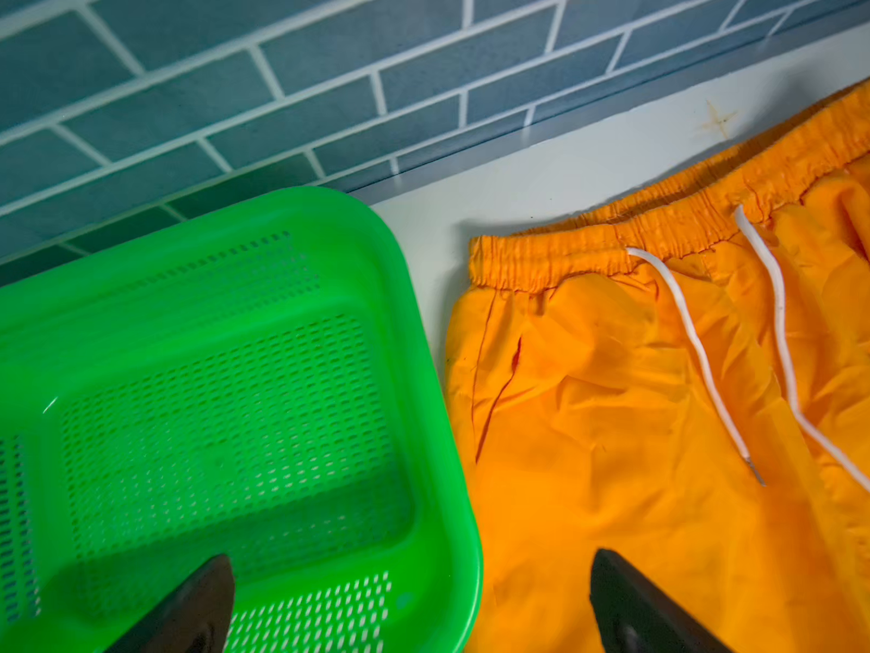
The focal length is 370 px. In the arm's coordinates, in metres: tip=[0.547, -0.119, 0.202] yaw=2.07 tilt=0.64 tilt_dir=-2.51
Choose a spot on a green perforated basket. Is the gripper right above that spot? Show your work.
Green perforated basket: pixel (427, 396)
Spot straight below the gripper: (427, 486)
Gap right in the image: about 0.001 m
Gap up in the image: about 0.046 m
Image right, in the arm's axes = (cos(yaw), sin(yaw)) = (cos(2.07), sin(2.07)) = (-0.479, 0.878)
Image up, in the arm's axes = (-sin(yaw), cos(yaw)) = (-0.878, -0.479)
Move = gap right * image right + gap up * image up = 0.001 * (-0.479, 0.878) + 0.046 * (-0.878, -0.479) = (-0.041, -0.021) m
New position = tip + move = (0.547, -0.119) + (-0.041, -0.021) = (0.506, -0.140) m
Length of the move = sqrt((-0.041)^2 + (-0.021)^2) = 0.046 m
Lined up (within 0.02 m)? 0.046 >= 0.02, so no
